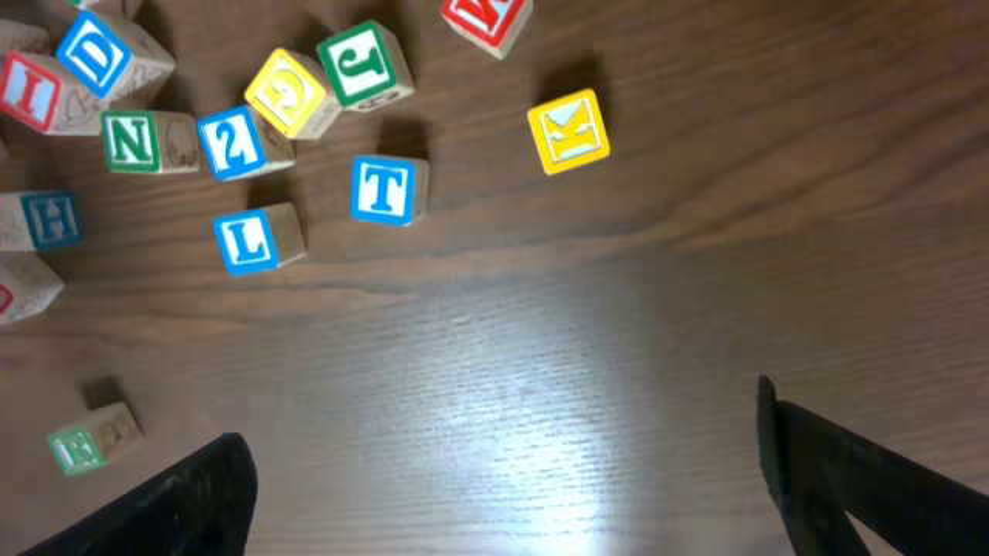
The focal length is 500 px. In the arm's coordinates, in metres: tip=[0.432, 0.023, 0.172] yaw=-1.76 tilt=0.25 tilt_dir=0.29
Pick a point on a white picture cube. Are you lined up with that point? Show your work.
White picture cube: at (33, 284)
Spot straight below the gripper: (530, 271)
Gap right in the image ≈ -0.290 m
Gap up in the image ≈ -0.014 m
Image right, in the arm's axes = (cos(yaw), sin(yaw)) = (cos(-1.76), sin(-1.76)) = (-0.188, -0.982)
Image up, in the arm's axes = (-sin(yaw), cos(yaw)) = (0.982, -0.188)
Move = gap right · image right + gap up · image up = -0.290 · (-0.188, -0.982) + (-0.014) · (0.982, -0.188) = (0.041, 0.287) m
Goal = tip + move = (0.432, 0.023) + (0.041, 0.287) = (0.473, 0.310) m
Length of the move = √(0.041² + 0.287²) = 0.290 m
Lined up (within 0.02 m)? 0.290 ≥ 0.02, so no
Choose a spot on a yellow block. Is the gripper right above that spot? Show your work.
Yellow block: at (286, 91)
Spot straight below the gripper: (530, 271)
Gap right in the image ≈ -0.115 m
Gap up in the image ≈ 0.089 m
Image right, in the arm's axes = (cos(yaw), sin(yaw)) = (cos(-1.76), sin(-1.76)) = (-0.188, -0.982)
Image up, in the arm's axes = (-sin(yaw), cos(yaw)) = (0.982, -0.188)
Move = gap right · image right + gap up · image up = -0.115 · (-0.188, -0.982) + 0.089 · (0.982, -0.188) = (0.109, 0.096) m
Goal = tip + move = (0.432, 0.023) + (0.109, 0.096) = (0.541, 0.119) m
Length of the move = √(0.109² + 0.096²) = 0.145 m
Lined up (within 0.02 m)? 0.145 ≥ 0.02, so no
